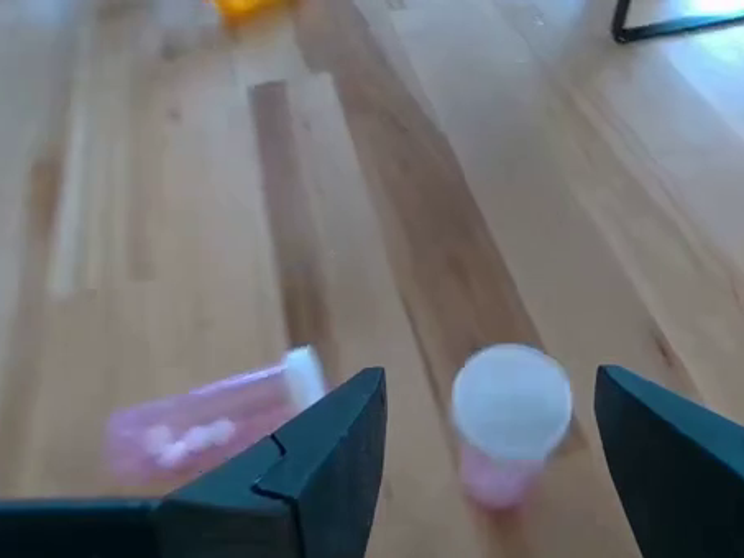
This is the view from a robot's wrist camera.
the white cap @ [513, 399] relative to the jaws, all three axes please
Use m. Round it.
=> 0.00 metres to the right, 0.01 metres down and 0.01 metres forward from the fingertips.
